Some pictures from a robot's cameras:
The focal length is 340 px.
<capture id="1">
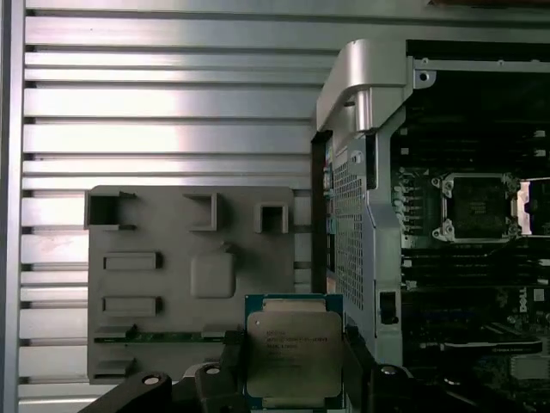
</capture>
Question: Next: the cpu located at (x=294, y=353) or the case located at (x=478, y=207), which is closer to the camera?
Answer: The cpu, it seems.

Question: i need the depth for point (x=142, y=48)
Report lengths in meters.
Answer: It's about 0.378 m away.

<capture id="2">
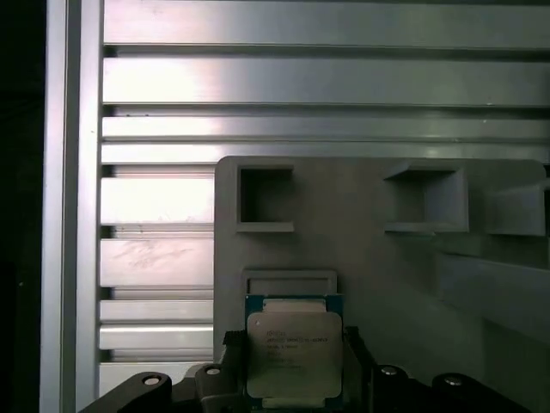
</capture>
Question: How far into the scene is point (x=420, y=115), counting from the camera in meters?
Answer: That's 0.230 m.

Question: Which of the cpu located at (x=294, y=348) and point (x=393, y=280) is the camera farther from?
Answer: Point (x=393, y=280) is farther.

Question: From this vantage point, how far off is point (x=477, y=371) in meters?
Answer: It's roughly 0.217 m from the lens.

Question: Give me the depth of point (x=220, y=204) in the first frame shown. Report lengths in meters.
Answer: 0.353 m, roughly.

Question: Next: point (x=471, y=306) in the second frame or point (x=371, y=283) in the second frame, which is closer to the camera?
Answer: I'd say point (x=471, y=306) in the second frame.

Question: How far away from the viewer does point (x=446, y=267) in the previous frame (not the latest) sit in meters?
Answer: Approximately 0.362 m.

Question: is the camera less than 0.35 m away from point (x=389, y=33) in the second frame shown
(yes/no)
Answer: Yes

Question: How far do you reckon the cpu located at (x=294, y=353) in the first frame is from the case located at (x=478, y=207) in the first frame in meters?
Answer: Best guess: 0.308 m.

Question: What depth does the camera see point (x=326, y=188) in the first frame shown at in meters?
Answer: Roughly 0.350 m from the viewpoint.

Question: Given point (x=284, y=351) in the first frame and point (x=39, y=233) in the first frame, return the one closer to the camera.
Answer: Going with point (x=284, y=351) in the first frame.

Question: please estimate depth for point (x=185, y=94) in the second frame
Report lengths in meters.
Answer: Its depth is about 0.226 m.

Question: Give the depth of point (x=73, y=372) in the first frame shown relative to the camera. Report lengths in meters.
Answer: 0.362 m, roughly.

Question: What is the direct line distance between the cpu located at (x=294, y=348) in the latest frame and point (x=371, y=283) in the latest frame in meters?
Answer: Close to 0.086 m.

